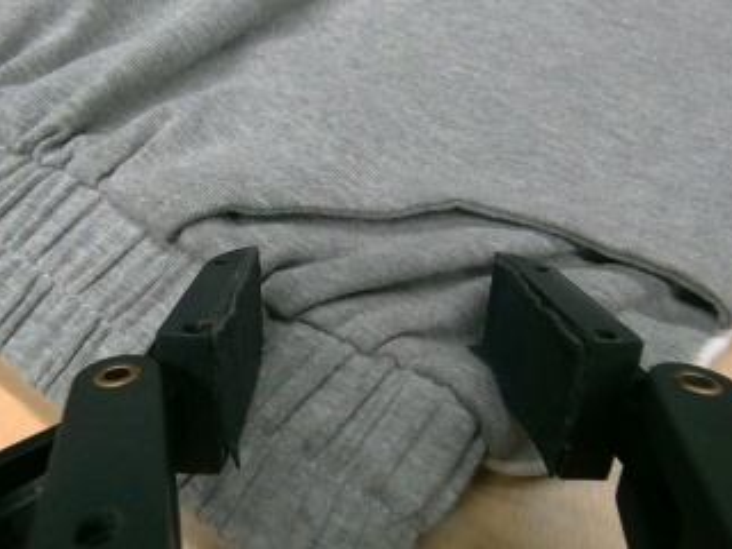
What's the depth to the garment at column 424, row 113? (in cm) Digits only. 15.4
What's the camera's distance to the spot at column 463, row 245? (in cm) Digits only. 12.1
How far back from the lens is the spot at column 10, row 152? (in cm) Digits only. 14.6
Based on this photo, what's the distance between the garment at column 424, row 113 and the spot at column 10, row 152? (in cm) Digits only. 12.9
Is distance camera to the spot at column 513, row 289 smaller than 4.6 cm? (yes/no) no
